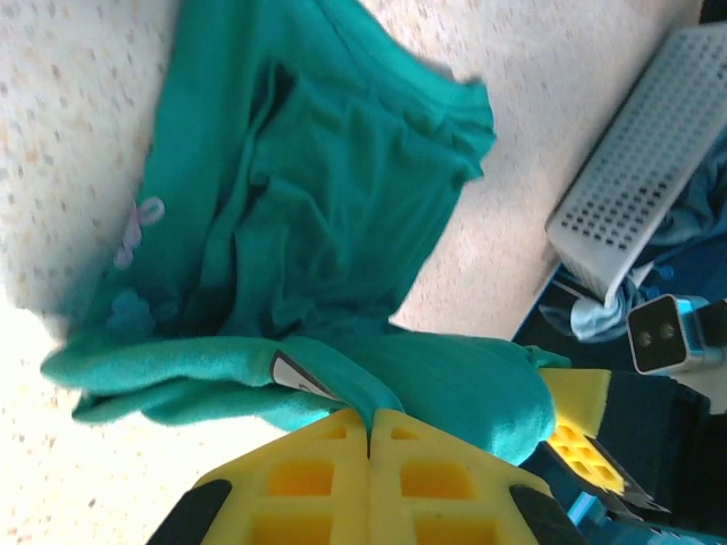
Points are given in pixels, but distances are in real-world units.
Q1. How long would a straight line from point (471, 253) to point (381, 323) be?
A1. About 15.6 cm.

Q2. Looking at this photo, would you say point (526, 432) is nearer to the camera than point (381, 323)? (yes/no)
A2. Yes.

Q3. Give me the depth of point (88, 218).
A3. 15.1 cm.

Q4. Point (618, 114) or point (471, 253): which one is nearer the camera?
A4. Point (471, 253) is closer.

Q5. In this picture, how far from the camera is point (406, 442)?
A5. I'd say 7.4 cm.

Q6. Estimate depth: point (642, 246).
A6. It's 44.3 cm away.

